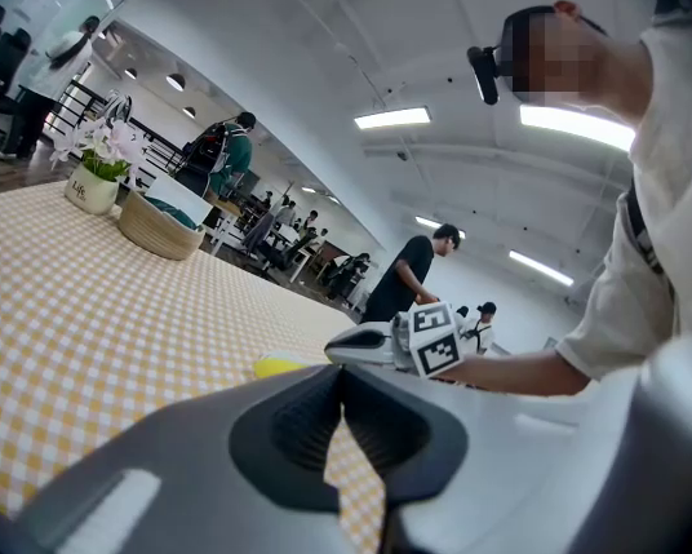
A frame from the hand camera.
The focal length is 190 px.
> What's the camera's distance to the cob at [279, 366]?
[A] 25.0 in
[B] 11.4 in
B
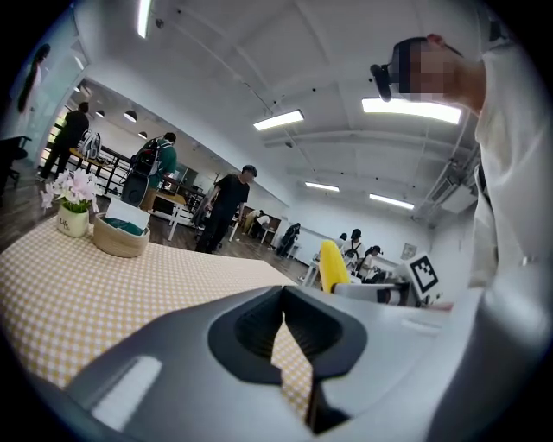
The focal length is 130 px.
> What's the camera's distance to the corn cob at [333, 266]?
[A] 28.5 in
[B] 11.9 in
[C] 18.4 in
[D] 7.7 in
D
